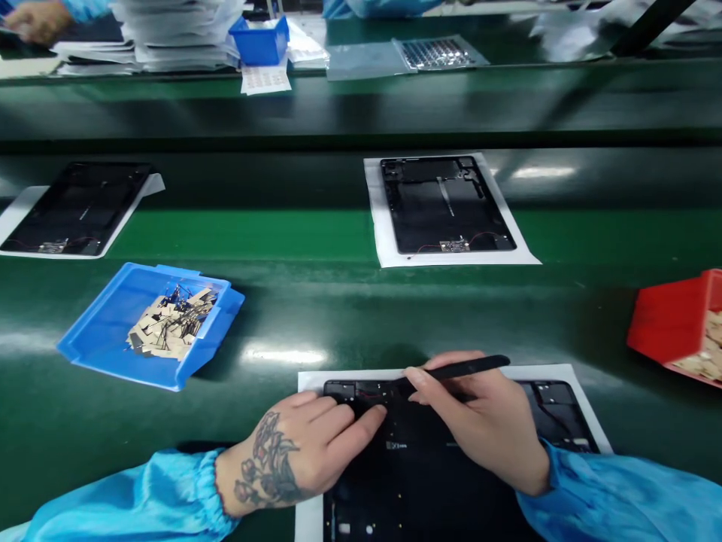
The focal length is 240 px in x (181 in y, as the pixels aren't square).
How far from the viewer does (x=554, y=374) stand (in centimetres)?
27.2

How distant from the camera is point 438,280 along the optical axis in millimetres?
317

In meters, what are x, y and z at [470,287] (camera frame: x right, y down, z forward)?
(0.133, 0.026, 0.317)

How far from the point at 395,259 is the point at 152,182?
0.437 metres

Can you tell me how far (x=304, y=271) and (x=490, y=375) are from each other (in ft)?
0.745

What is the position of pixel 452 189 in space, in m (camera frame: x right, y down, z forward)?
(0.142, -0.171, 0.400)

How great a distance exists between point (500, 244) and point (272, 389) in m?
0.368

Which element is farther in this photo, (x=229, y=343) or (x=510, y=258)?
(x=510, y=258)

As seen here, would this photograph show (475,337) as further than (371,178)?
No

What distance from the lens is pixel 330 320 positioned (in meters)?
0.280

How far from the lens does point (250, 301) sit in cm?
28.3

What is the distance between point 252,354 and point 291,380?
5.6cm

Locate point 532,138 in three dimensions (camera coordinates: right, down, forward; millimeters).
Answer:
(543, -564, 844)

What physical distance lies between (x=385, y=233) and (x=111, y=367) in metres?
0.378

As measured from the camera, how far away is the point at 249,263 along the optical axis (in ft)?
0.991

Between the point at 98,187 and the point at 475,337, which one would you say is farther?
the point at 98,187

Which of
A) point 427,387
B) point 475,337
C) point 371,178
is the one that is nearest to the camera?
point 427,387

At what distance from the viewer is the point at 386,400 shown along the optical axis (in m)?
0.244

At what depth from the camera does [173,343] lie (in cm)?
23.5

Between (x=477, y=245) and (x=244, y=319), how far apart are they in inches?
13.10

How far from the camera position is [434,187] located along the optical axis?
1.313 ft

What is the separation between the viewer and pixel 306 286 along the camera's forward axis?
0.974ft

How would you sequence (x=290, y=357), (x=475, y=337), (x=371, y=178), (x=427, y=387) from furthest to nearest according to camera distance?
(x=371, y=178) > (x=475, y=337) > (x=290, y=357) > (x=427, y=387)
